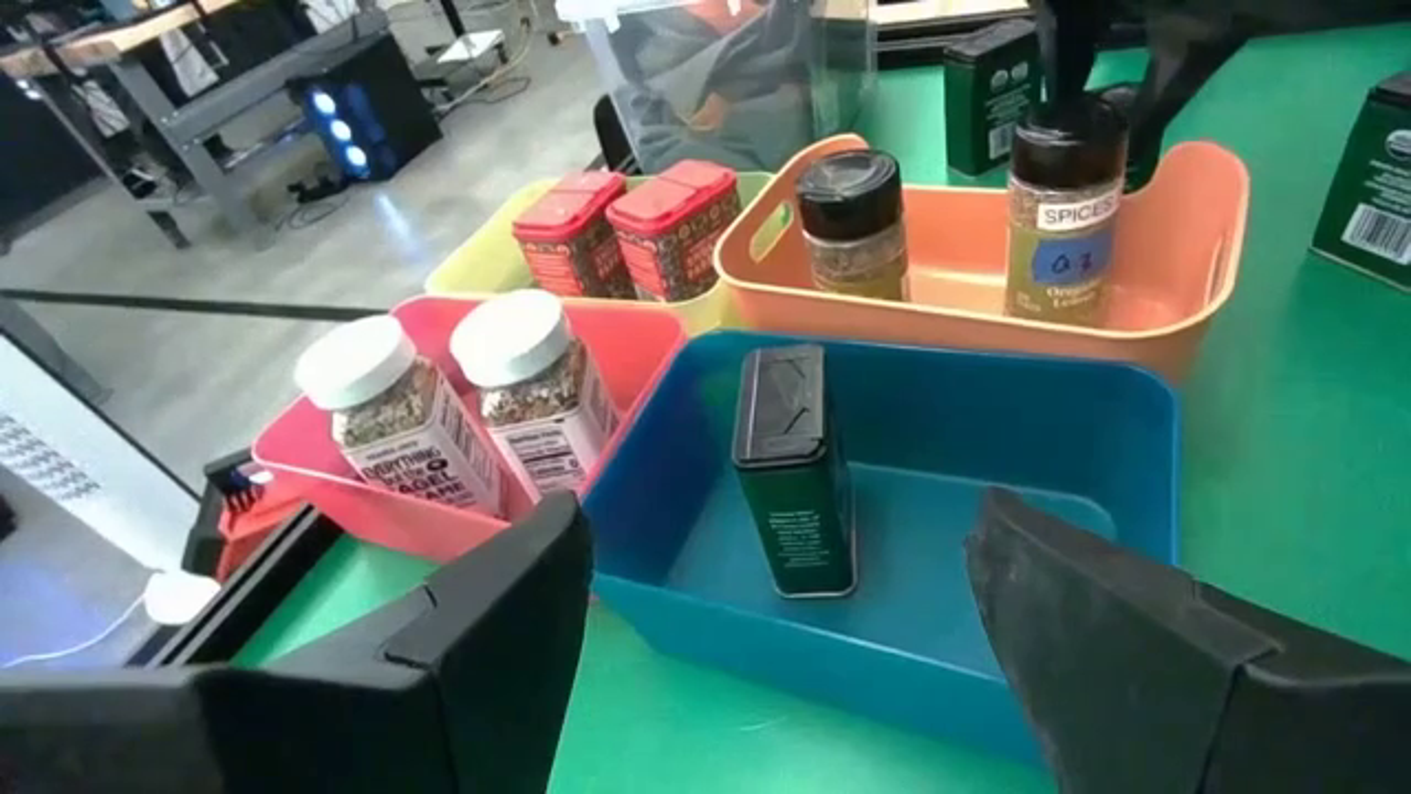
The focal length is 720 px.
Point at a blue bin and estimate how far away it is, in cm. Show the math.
Location: (957, 420)
Edge pixels: (832, 702), (931, 350)
Apparent size = √((931 − 832)² + (702 − 350)²) = 366 px
Physical size ≈ 13.4 cm
Depth = focal length × physical size / apparent size = 720 × 13.4 / 366 = 26.4 cm
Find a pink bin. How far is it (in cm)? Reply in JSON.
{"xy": [629, 331], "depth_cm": 34.9}
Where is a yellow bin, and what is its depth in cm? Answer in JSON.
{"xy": [488, 267], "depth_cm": 45.1}
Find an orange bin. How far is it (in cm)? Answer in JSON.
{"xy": [1182, 217], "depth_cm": 32.4}
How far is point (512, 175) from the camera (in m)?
3.05
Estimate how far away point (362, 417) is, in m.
0.29
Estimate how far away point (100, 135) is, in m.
3.14
